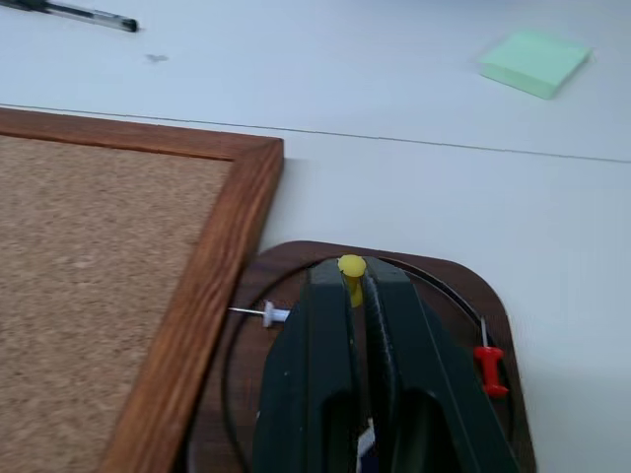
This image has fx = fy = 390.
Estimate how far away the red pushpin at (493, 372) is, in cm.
12.3
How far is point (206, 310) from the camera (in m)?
0.120
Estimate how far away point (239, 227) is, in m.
0.142
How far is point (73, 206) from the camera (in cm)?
14.9
